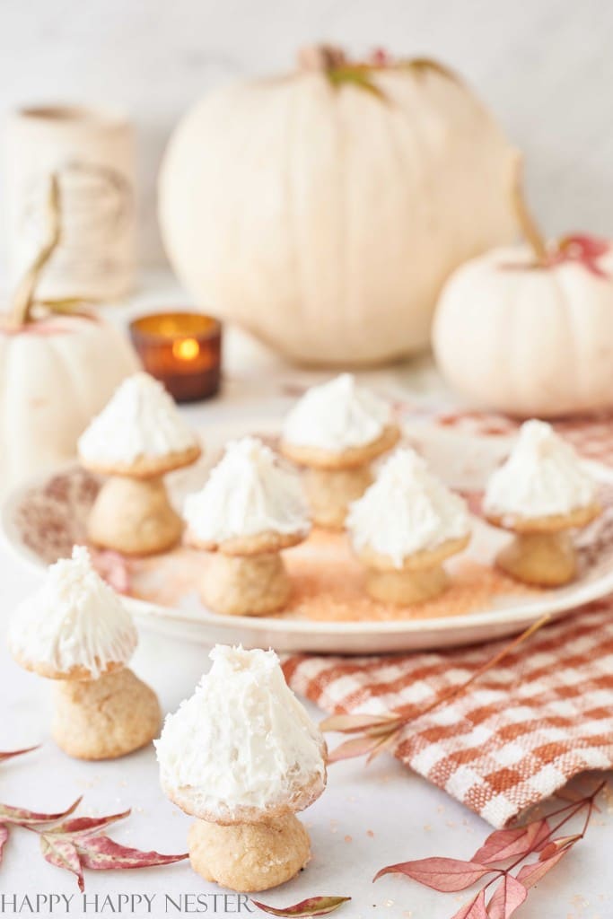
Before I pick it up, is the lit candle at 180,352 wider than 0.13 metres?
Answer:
no
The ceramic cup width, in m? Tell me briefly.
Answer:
My estimate is 0.085 metres.
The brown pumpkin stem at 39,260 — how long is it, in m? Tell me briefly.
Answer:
close to 0.082 metres
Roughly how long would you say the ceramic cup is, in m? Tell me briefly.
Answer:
Maybe 0.130 metres.
